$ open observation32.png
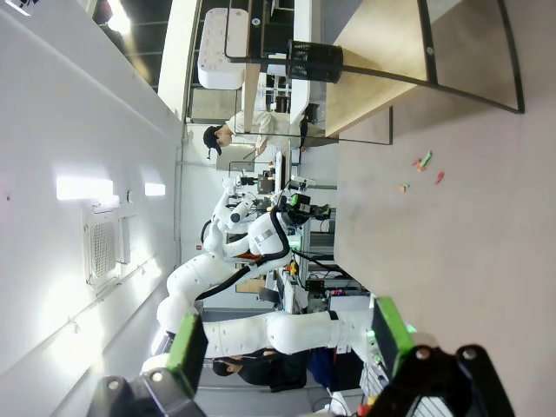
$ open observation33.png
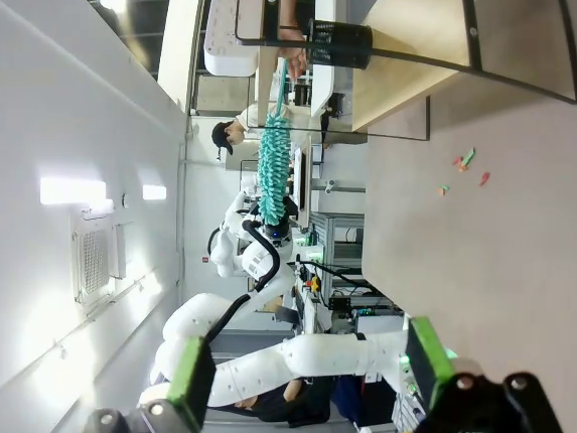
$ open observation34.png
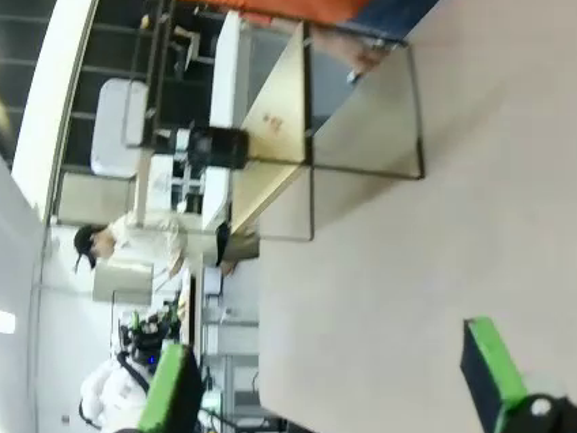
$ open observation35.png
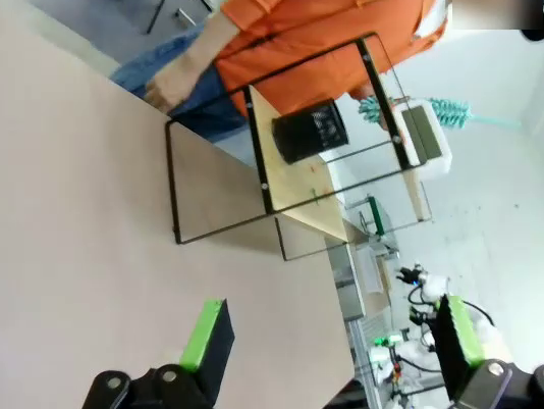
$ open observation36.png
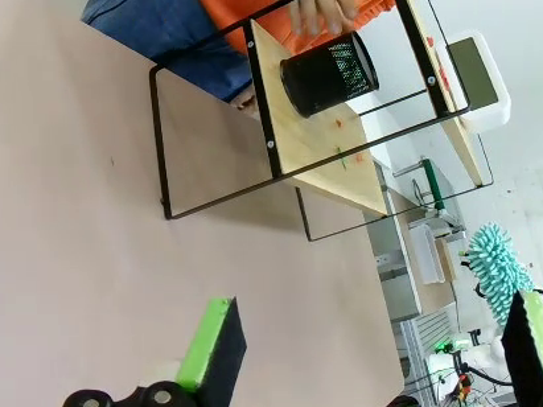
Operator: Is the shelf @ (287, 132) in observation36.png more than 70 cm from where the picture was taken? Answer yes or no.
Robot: no
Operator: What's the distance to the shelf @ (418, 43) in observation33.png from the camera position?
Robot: It's about 41.5 cm away.
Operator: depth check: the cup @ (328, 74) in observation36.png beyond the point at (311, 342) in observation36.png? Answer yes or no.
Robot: no
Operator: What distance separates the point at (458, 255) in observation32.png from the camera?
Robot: That's 49.0 cm.
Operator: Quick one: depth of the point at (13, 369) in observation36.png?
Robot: Maybe 33.8 cm.
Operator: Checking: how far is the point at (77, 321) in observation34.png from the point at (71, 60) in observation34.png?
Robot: About 285.9 cm.
